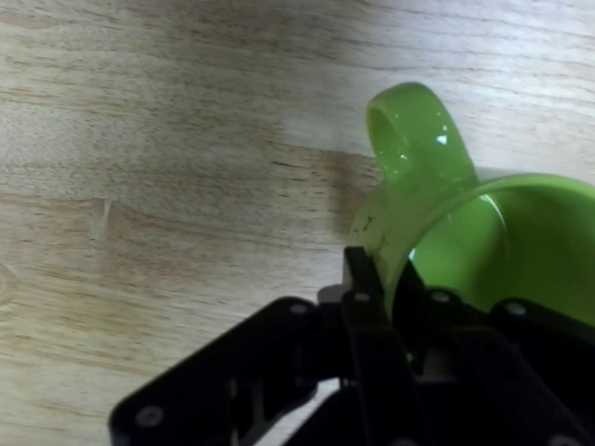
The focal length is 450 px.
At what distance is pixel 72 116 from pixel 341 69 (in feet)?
0.542

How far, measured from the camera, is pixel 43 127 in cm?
27.8

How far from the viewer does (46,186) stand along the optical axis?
0.282 m

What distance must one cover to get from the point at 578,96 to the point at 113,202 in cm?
28.5

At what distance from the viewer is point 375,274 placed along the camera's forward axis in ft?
0.478

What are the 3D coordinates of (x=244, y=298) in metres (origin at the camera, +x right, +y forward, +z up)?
(-0.033, 0.286, -0.048)

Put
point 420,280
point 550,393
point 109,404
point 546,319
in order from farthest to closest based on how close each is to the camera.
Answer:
1. point 109,404
2. point 420,280
3. point 546,319
4. point 550,393

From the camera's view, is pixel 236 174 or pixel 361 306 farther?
pixel 236 174

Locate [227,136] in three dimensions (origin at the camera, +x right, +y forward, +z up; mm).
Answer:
(-42, 275, 52)

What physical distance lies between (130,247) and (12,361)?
11.2 cm

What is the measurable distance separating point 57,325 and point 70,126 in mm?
127

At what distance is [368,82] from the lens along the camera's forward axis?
0.881ft

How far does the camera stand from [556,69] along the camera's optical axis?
0.866 ft

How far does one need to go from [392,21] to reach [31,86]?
0.719 ft

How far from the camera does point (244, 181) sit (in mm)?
278

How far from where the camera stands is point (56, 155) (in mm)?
280

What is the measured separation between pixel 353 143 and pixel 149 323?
0.171m

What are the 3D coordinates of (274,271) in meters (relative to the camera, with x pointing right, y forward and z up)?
(-0.015, 0.284, -0.030)

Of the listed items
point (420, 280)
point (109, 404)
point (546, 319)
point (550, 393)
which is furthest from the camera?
point (109, 404)

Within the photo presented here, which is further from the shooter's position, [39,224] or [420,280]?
[39,224]

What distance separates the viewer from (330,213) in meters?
0.278

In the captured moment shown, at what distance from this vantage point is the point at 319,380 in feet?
0.410

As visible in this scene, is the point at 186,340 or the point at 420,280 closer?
the point at 420,280
